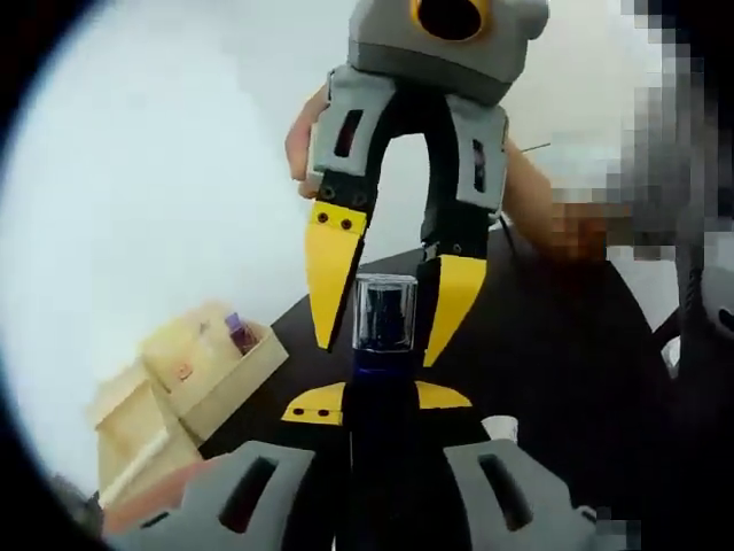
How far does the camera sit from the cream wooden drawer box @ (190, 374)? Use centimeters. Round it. 28cm
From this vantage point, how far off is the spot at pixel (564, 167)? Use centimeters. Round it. 35cm
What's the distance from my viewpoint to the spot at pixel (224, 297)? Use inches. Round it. 19in
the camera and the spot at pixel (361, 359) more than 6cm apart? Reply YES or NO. YES
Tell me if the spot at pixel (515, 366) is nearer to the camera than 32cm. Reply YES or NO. YES
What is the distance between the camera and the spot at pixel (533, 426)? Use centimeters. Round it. 12cm
